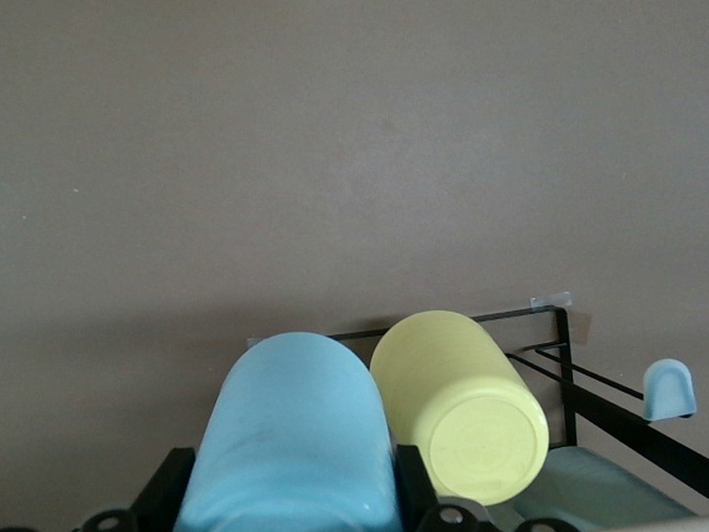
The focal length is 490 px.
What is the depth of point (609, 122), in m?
0.352
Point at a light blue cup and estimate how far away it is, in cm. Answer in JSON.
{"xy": [290, 496], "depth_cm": 10.5}
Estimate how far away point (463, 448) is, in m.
0.189
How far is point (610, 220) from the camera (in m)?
0.360
